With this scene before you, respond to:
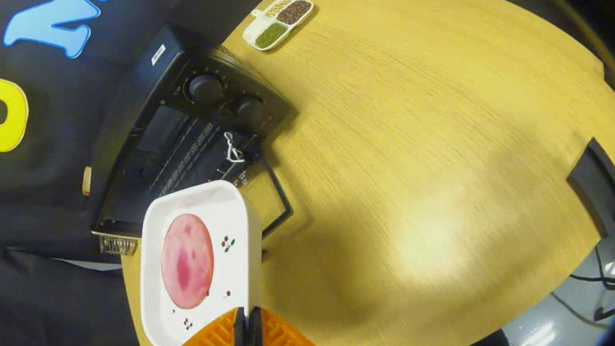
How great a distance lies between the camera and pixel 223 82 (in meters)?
0.27

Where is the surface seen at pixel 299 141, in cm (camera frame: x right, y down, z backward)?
(-1.0, -5.1, -37.2)

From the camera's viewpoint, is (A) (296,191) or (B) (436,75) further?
(A) (296,191)

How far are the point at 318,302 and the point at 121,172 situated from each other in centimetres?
29.7

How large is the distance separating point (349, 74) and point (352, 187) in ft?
0.62

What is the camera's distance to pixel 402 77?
299mm

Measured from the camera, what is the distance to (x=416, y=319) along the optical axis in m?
0.19

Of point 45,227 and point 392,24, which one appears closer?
point 392,24

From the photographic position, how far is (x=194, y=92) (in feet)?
0.82

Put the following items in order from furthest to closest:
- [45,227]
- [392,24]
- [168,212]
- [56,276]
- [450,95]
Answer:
[45,227] → [56,276] → [392,24] → [450,95] → [168,212]

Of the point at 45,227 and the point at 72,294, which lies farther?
the point at 45,227

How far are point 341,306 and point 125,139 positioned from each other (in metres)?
0.32

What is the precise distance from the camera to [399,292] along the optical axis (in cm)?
21.3

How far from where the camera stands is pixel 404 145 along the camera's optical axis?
0.890 ft

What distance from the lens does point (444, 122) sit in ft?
0.81

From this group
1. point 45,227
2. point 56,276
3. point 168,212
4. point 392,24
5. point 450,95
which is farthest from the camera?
point 45,227

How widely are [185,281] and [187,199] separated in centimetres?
7.3

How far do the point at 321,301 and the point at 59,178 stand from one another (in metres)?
0.88

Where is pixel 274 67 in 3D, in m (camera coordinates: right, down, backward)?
(-0.052, -0.232, -0.468)

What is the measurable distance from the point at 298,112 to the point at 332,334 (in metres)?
0.34

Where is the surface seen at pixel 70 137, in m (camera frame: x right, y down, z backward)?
(-0.671, -0.149, -0.538)

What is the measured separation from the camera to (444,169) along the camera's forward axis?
233 millimetres

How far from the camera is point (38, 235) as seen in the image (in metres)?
0.60
